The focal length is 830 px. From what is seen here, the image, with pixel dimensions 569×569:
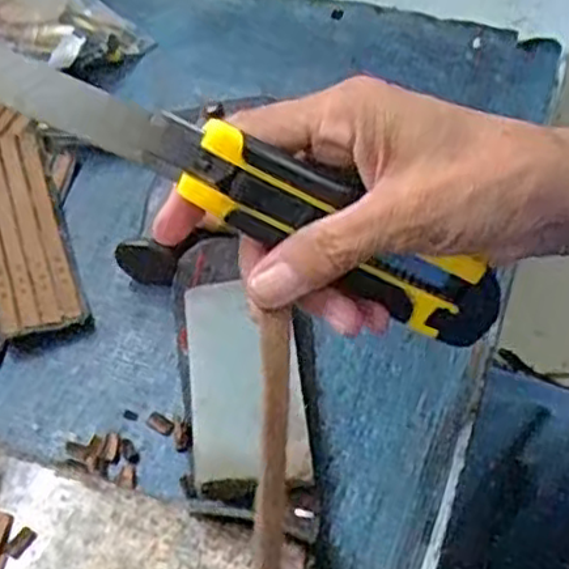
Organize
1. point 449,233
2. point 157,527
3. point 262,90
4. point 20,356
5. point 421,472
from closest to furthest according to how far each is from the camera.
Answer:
1. point 449,233
2. point 157,527
3. point 421,472
4. point 20,356
5. point 262,90

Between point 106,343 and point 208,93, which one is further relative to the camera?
point 208,93

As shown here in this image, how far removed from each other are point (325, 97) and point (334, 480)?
172mm

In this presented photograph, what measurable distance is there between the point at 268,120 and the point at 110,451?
0.580ft

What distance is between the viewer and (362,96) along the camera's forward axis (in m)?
0.282

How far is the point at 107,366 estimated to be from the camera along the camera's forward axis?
0.408 metres

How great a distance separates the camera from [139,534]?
1.087 ft

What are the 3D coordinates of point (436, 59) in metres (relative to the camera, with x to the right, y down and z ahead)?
(0.090, -0.134, 0.500)

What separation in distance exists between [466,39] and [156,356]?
26.5 cm

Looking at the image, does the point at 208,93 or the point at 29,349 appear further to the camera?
the point at 208,93

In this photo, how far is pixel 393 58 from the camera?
0.504 meters

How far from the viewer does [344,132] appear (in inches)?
11.13

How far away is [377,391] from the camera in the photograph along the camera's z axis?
38.9 centimetres

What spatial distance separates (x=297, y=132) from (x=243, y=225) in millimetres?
37

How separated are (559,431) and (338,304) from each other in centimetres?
26.9

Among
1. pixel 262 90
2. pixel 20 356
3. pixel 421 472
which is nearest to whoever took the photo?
pixel 421 472

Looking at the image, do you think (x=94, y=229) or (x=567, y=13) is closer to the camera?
(x=94, y=229)

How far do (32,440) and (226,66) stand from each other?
0.854 ft

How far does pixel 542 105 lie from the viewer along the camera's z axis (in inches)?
19.70

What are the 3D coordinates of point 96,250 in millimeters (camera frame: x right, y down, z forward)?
(-101, -18, 445)

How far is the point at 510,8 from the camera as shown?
1.723 feet

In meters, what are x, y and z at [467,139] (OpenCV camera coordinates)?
(0.059, -0.047, 0.271)

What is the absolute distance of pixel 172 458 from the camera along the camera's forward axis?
0.376 meters
